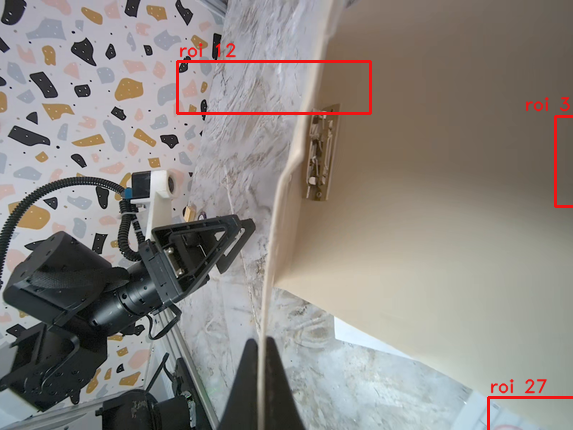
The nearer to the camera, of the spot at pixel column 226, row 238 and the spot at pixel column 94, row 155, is the spot at pixel column 226, row 238.
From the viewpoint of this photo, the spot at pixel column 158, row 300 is 9.9 in away.
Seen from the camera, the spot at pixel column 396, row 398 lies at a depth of 7.7 in.
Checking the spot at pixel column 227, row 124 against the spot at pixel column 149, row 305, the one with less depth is the spot at pixel column 149, row 305.
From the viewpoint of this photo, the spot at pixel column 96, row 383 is 23.8 in away.
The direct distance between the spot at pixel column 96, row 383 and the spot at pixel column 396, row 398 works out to 30.9 in.
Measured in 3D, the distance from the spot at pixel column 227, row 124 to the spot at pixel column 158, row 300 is 13.0 in.
